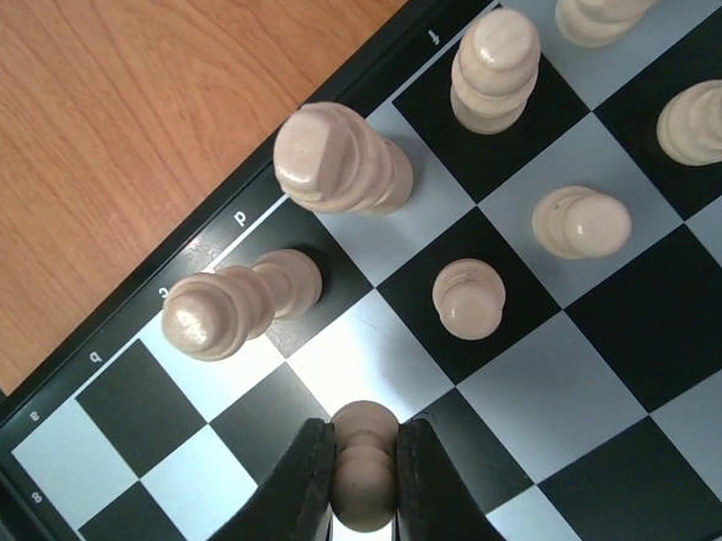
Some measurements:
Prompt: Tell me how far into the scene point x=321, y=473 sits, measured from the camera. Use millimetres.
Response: ~68 millimetres

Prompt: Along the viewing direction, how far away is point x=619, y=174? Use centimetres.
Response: ~10.5 centimetres

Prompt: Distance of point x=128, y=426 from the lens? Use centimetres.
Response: ~14.1 centimetres

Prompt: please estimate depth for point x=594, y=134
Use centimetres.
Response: ~10.5 centimetres

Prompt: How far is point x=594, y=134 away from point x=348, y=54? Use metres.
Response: ~0.068 metres

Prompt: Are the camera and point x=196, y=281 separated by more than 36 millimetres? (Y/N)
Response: Y

